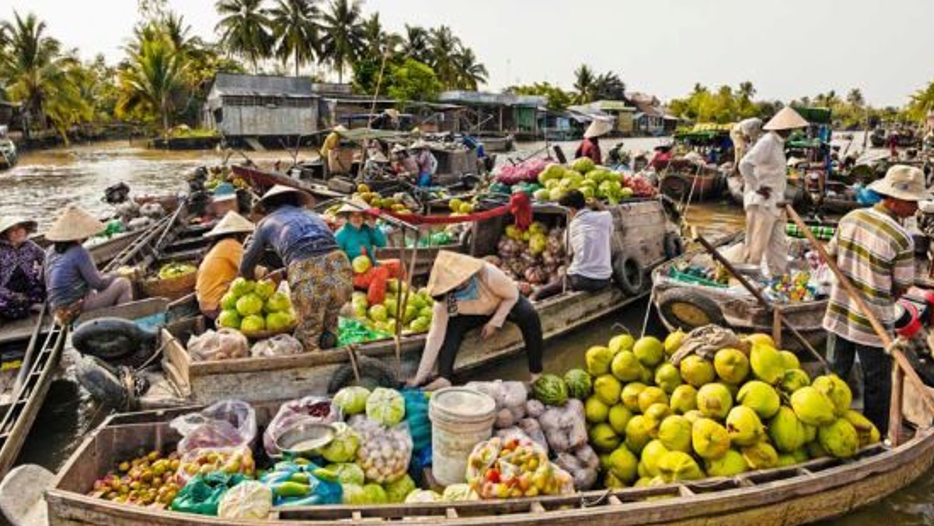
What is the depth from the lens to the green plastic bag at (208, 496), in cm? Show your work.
Edge pixels: (170, 509), (247, 478)
Actual span across the view ≈ 42.6 cm
Span in pixels = √((247 − 170)² + (509 − 478)²) = 83 px
Focal length ≈ 590 px
Depth = focal length × actual span ÷ span in pixels = 590 × 42.6 ÷ 83 = 302.8 cm
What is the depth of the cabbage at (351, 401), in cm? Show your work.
Edge pixels: (332, 398), (367, 398)
Actual span across the view ≈ 22.5 cm
Span in pixels = 367 − 332 = 35 px
Depth = focal length × actual span ÷ span in pixels = 590 × 22.5 ÷ 35 = 379.3 cm
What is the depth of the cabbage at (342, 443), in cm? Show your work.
Edge pixels: (339, 423), (339, 463)
Actual span across the view ≈ 23.2 cm
Span in pixels = 463 − 423 = 40 px
Depth = focal length × actual span ÷ span in pixels = 590 × 23.2 ÷ 40 = 342.2 cm
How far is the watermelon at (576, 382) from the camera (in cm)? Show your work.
Edge pixels: (579, 368), (579, 400)
Actual span across the view ≈ 20.7 cm
Span in pixels = 400 − 368 = 32 px
Depth = focal length × actual span ÷ span in pixels = 590 × 20.7 ÷ 32 = 381.7 cm
